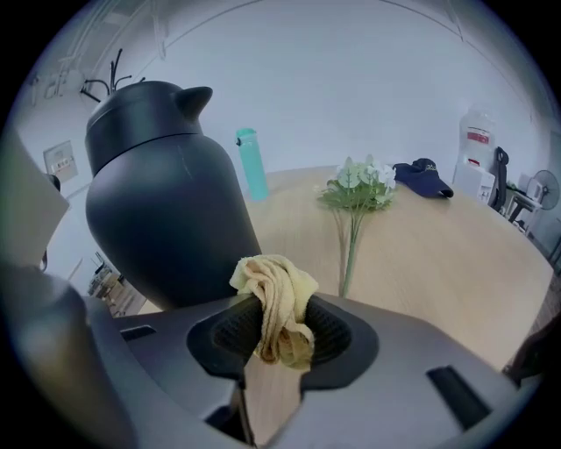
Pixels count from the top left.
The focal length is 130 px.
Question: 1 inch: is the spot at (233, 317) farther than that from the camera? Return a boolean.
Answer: true

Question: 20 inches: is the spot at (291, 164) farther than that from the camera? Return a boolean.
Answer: true

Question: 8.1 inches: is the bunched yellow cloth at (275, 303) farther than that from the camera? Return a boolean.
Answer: false

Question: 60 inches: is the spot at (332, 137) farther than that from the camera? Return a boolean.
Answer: false

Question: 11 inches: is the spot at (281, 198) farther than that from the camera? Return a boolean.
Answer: true

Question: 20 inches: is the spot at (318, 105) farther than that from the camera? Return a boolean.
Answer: true

